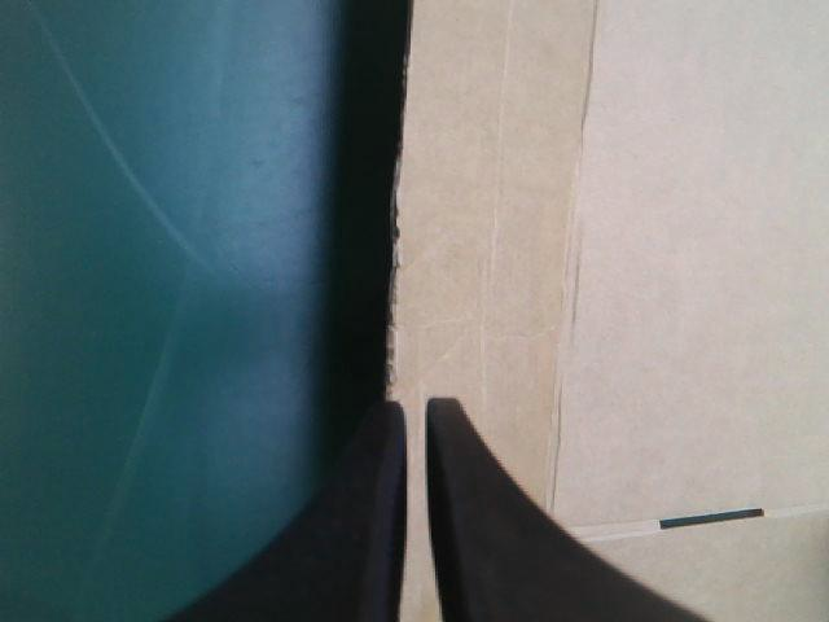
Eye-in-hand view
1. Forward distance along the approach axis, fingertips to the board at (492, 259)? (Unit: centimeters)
11.7
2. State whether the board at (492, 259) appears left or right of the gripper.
right
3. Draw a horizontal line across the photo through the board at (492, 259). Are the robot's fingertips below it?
yes
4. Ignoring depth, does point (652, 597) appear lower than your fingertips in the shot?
yes
